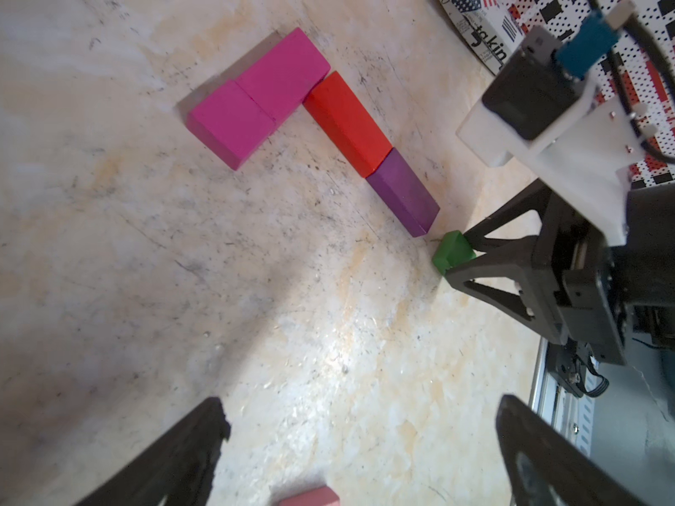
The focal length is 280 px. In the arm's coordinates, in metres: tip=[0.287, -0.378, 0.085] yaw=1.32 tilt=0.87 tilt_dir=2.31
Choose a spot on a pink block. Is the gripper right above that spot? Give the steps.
Pink block: at (282, 78)
Going straight down, the gripper lands at: (285, 376)
Gap right in the image: about -0.017 m
Gap up in the image: about 0.152 m
Image right, in the arm's axes = (cos(yaw), sin(yaw)) = (cos(1.32), sin(1.32)) = (0.248, 0.969)
Image up, in the arm's axes = (-sin(yaw), cos(yaw)) = (-0.969, 0.248)
Move = gap right * image right + gap up * image up = -0.017 * (0.248, 0.969) + 0.152 * (-0.969, 0.248) = (-0.152, 0.021) m
Target = tip + move = (0.287, -0.378) + (-0.152, 0.021) = (0.135, -0.357) m
Length of the move = sqrt((-0.152)^2 + 0.021^2) = 0.153 m
Lined up (within 0.02 m)? 0.153 >= 0.02, so no
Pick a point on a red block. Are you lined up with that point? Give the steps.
Red block: at (333, 104)
Going straight down, the gripper lands at: (285, 376)
Gap right in the image: about 0.017 m
Gap up in the image: about 0.152 m
Image right, in the arm's axes = (cos(yaw), sin(yaw)) = (cos(1.32), sin(1.32)) = (0.248, 0.969)
Image up, in the arm's axes = (-sin(yaw), cos(yaw)) = (-0.969, 0.248)
Move = gap right * image right + gap up * image up = 0.017 * (0.248, 0.969) + 0.152 * (-0.969, 0.248) = (-0.143, 0.054) m
Target = tip + move = (0.287, -0.378) + (-0.143, 0.054) = (0.144, -0.324) m
Length of the move = sqrt((-0.143)^2 + 0.054^2) = 0.153 m
Lined up (within 0.02 m)? 0.153 >= 0.02, so no
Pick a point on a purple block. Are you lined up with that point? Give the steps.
Purple block: at (395, 181)
Going straight down, the gripper lands at: (285, 376)
Gap right in the image: about 0.067 m
Gap up in the image: about 0.116 m
Image right, in the arm's axes = (cos(yaw), sin(yaw)) = (cos(1.32), sin(1.32)) = (0.248, 0.969)
Image up, in the arm's axes = (-sin(yaw), cos(yaw)) = (-0.969, 0.248)
Move = gap right * image right + gap up * image up = 0.067 * (0.248, 0.969) + 0.116 * (-0.969, 0.248) = (-0.096, 0.094) m
Target = tip + move = (0.287, -0.378) + (-0.096, 0.094) = (0.191, -0.284) m
Length of the move = sqrt((-0.096)^2 + 0.094^2) = 0.134 m
Lined up (within 0.02 m)? 0.134 >= 0.02, so no
